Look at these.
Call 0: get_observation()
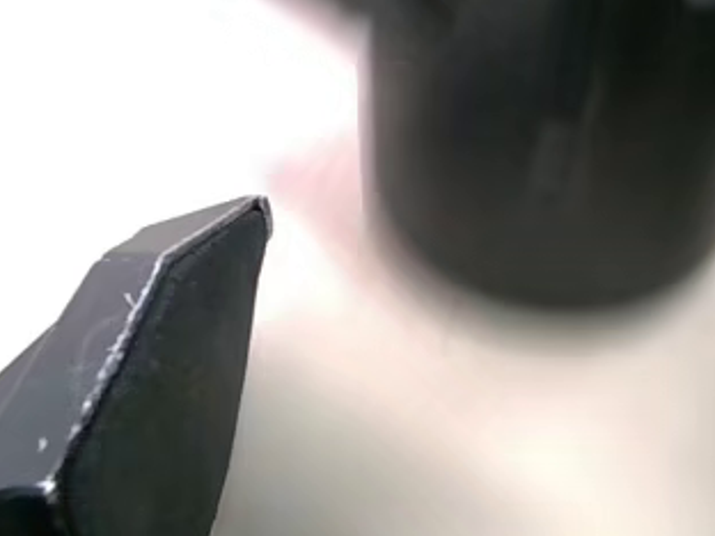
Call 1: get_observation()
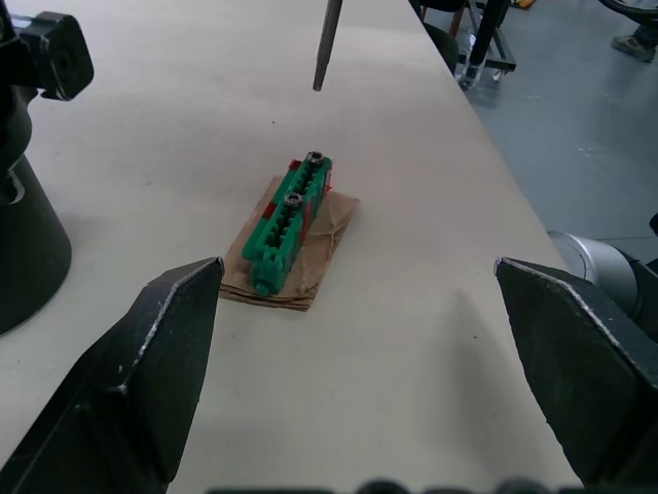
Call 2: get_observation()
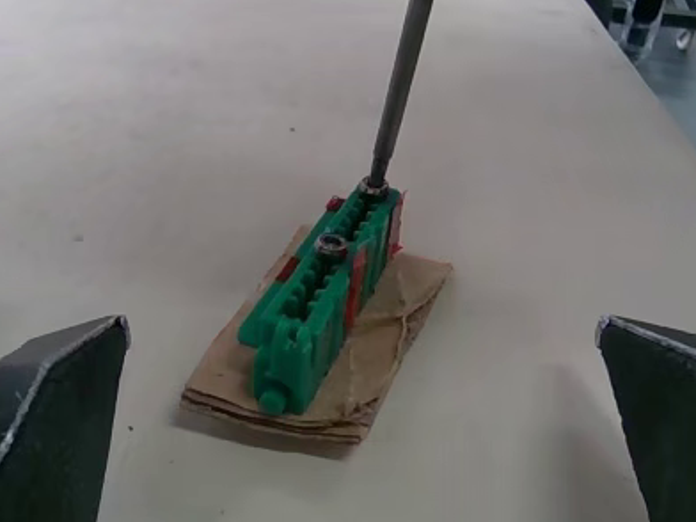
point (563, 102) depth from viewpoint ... 18.8 cm
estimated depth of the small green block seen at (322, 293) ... 10.3 cm
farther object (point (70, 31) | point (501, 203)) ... point (70, 31)
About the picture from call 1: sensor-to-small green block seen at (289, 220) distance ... 10.9 cm
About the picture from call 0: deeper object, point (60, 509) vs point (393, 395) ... point (393, 395)
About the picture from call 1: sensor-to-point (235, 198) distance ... 13.7 cm
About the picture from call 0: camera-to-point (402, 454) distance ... 9.5 cm
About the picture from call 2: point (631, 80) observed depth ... 20.1 cm
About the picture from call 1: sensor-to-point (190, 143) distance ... 15.5 cm
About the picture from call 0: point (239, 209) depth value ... 10.0 cm
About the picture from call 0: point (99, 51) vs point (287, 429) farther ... point (99, 51)
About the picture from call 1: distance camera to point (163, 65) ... 19.5 cm
